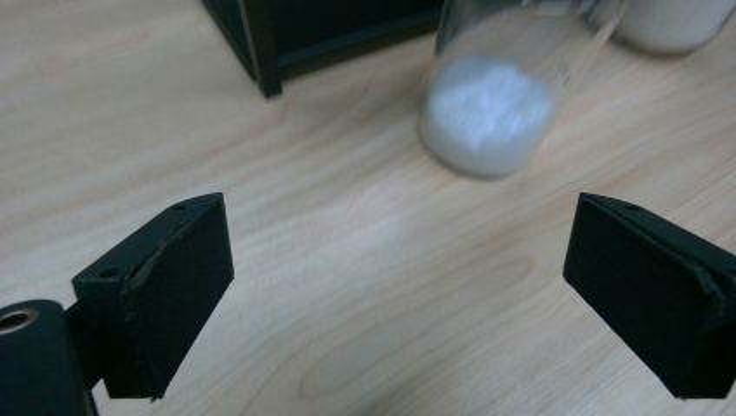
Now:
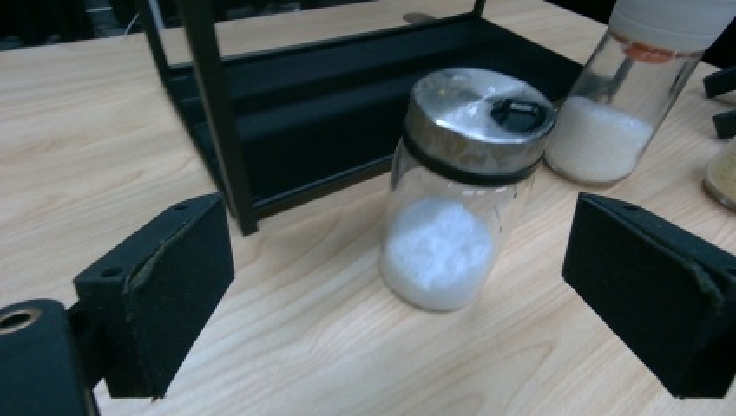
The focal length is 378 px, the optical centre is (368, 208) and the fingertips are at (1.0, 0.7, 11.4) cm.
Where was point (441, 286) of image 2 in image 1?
[493, 145]
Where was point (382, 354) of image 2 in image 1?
[422, 219]
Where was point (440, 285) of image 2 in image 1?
[491, 143]
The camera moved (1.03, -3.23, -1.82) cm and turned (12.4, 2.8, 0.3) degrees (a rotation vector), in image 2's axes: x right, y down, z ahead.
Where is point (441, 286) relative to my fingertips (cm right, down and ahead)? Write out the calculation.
In image 1: (493, 145)
Lens distortion: small
Corrected for the turn = (493, 145) rotated by (-12.4, -2.8, -0.3) degrees = (471, 227)
Parallax in y = 227 − 286 = -59 px
Pixels from centre = 227 − 208 = 19 px
Depth = (focal length × move down − pixels from centre × move ahead) / parallax = (378 × (-3.23) − 19 × (-1.82)) / (-59) = (-1220.94 − (-34.58)) / (-59) = -1186.36 / (-59) = 20.1 cm
Right of the camera = (x − centre x) × depth / focal length = (441 − 368) × 20.1 / 378 = 3.9 cm
Down from the camera = (y − centre y) × depth / focal length = (286 − 208) × 20.1 / 378 = 4.1 cm
Offset = (right, down, depth) − fingertips = (3.9, 4.1, 20.1) − (1.0, 0.7, 11.4) = (2.9, 3.4, 8.7) cm
Is that point where the fingertips would close? no
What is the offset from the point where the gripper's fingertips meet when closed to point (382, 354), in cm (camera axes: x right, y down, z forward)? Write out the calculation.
In image 1: (422, 219)
Lens distortion: small
Corrected for the turn = (422, 219) rotated by (-12.4, -2.8, -0.3) degrees = (405, 302)
Parallax in y = 302 − 354 = -52 px
Pixels from centre = 302 − 208 = 94 px
Depth = (focal length × move down − pixels from centre × move ahead) / parallax = (378 × (-3.23) − 94 × (-1.82)) / (-52) = (-1220.94 − (-171.08)) / (-52) = -1049.86 / (-52) = 20.2 cm
Right of the camera = (x − centre x) × depth / focal length = (382 − 368) × 20.2 / 378 = 0.7 cm
Down from the camera = (y − centre y) × depth / focal length = (354 − 208) × 20.2 / 378 = 7.8 cm
Offset = (right, down, depth) − fingertips = (0.7, 7.8, 20.2) − (1.0, 0.7, 11.4) = (-0.3, 7.1, 8.8) cm
Is that point where the fingertips would close? no
